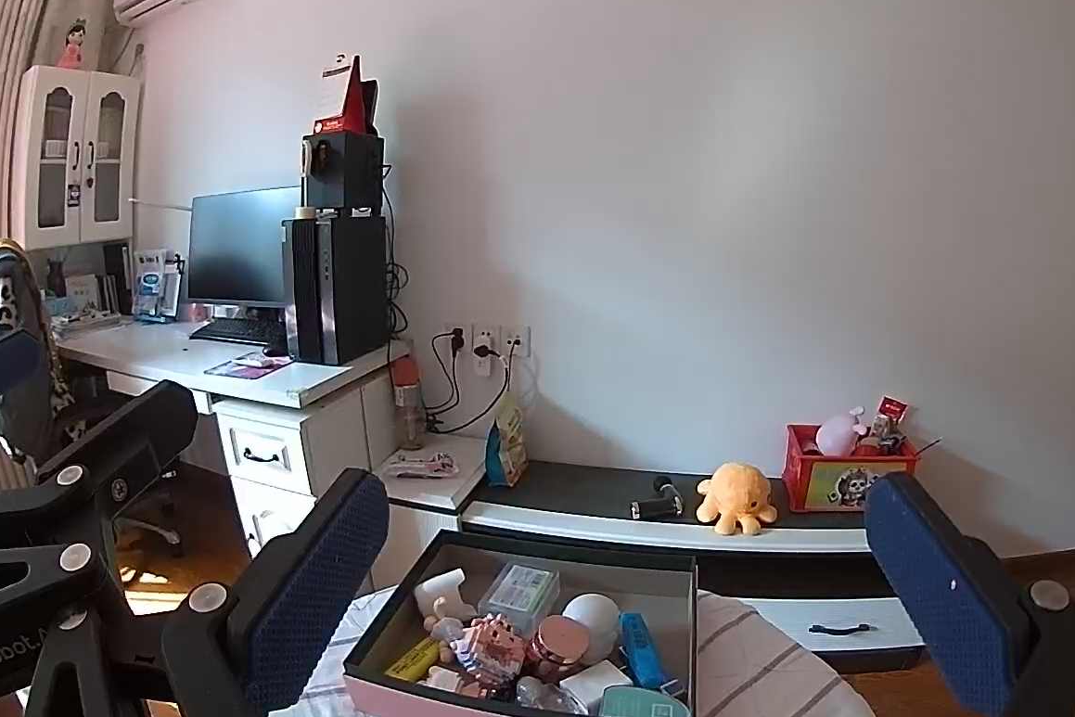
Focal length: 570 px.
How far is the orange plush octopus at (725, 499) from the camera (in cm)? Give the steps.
Real size ≈ 16.8 cm
Opposite edges: (700, 499), (772, 499)
Size in the image = 772 − 700 = 72 px
Depth = focal length × real size ÷ size in the image = 570 × 16.8 ÷ 72 = 133.0 cm
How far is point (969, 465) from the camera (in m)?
1.448
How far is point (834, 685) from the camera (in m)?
0.409
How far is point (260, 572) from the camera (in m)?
0.070
